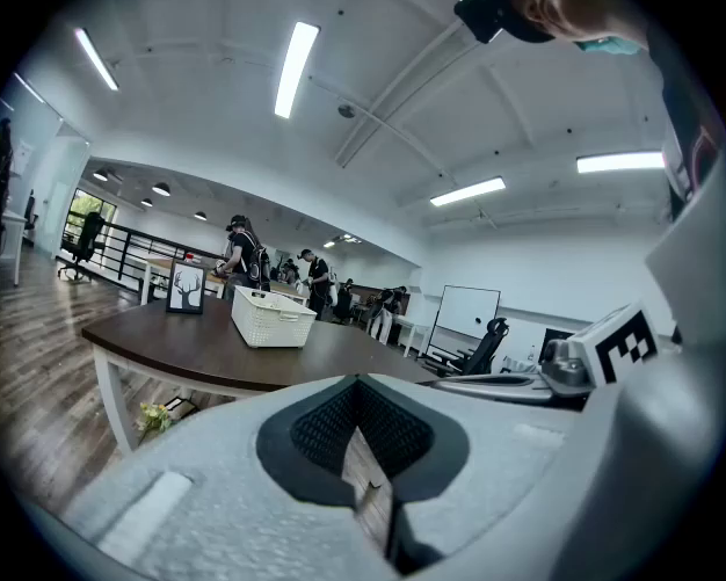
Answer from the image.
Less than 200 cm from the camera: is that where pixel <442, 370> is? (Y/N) Y
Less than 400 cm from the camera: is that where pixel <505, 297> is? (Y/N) Y
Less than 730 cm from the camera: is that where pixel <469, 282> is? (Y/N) Y
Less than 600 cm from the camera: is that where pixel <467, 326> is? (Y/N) Y
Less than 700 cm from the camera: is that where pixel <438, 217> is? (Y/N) Y
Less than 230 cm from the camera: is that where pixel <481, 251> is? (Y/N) N
